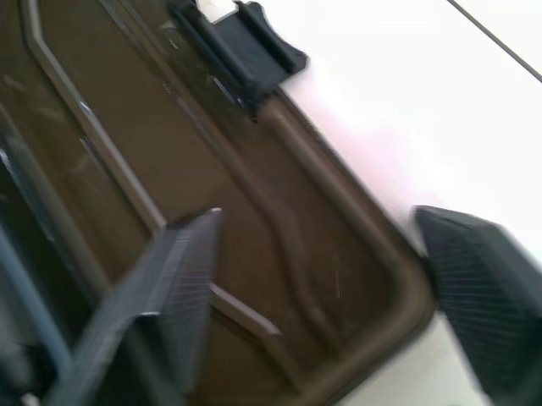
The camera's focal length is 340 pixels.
Question: Compute the depth of the spot at x=351, y=129 in camera coordinates. Answer in m. No need to be exact. Just the number.
Answer: 0.12

Question: From this vantage point, how far off is the spot at x=78, y=189 (m)? No need to be exact. Just the number.
Answer: 0.10

Question: Give me the depth of the spot at x=127, y=172. Answer in m. No need to be exact. Just the number.
Answer: 0.11

Question: If you stretched a string from the spot at x=30, y=186 straight to the spot at x=127, y=172, how long would it be (m)? No need to be exact. Just the number.
Answer: 0.03

Question: Checking: how far is the spot at x=290, y=231 from my camera right now (m)? No need to be exact. Just the number.
Answer: 0.10

Question: what is distance between the spot at x=353, y=314 and the spot at x=351, y=129
Answer in m. No need to be exact. Just the number.
Answer: 0.06

Question: What depth would a depth sensor at the camera report for the spot at x=353, y=314 (m)? No need to be exact. Just the number.
Answer: 0.09

